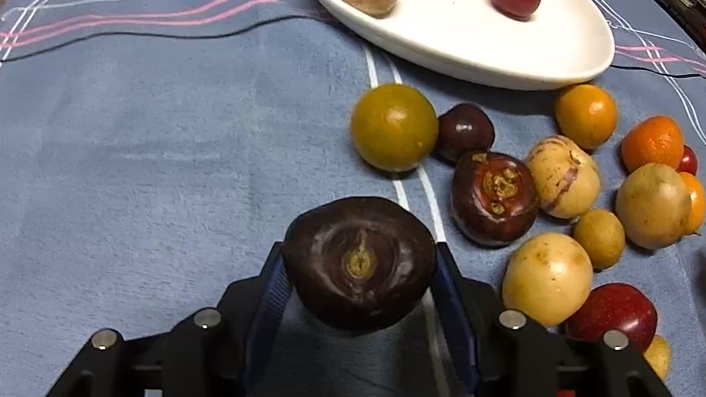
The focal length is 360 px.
A curtain drawn across the picture starting from the left side would cover which first, the tan round fruit seen at 550,271 or the dark wrinkled fruit seen at 357,258?
the dark wrinkled fruit
Applying a synthetic depth-of-field filter focused right near the lens, which would lose more detail, the dark wrinkled fruit seen at 357,258 or the small dark fruit seen at 464,128?
the small dark fruit
Rotate the picture 270 degrees clockwise. Does the tan round fruit seen at 550,271 end up below or above the dark wrinkled fruit seen at 357,258?
above
